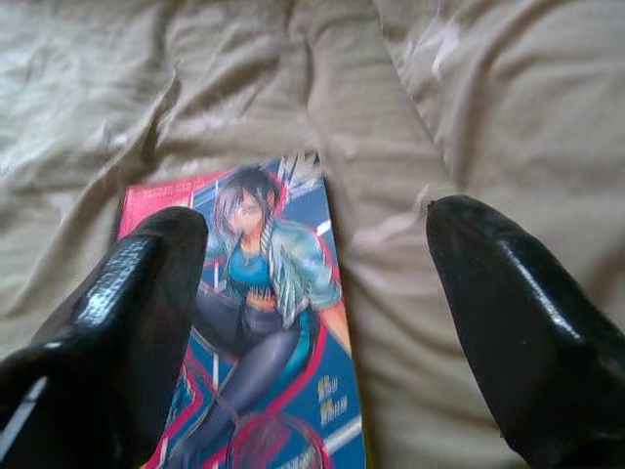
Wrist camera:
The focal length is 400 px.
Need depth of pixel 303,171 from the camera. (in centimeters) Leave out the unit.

28.3

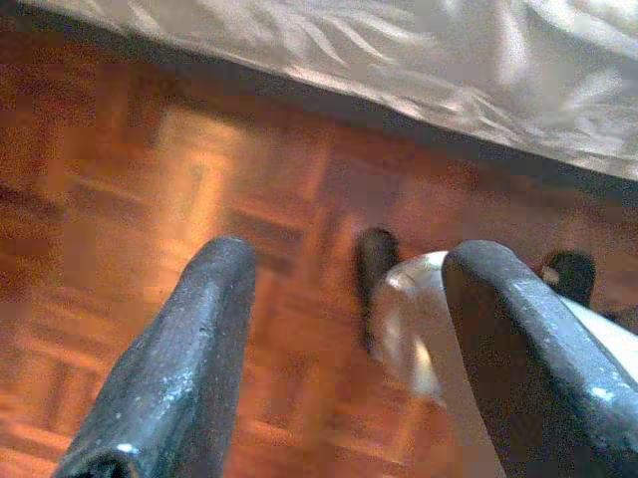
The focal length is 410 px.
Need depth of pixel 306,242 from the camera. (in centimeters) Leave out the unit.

65.9

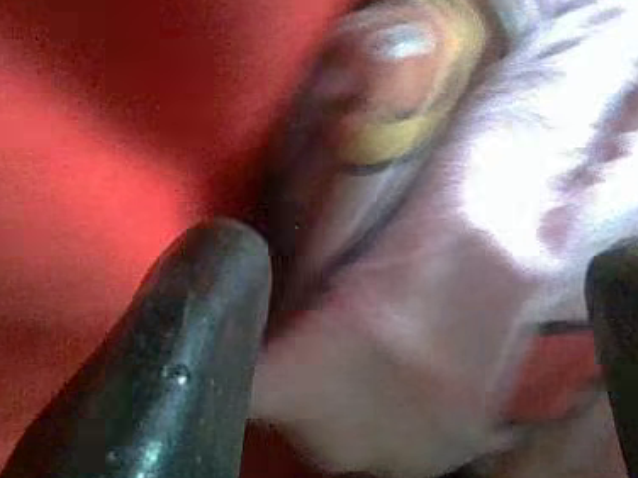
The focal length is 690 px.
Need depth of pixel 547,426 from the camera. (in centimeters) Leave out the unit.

25.7

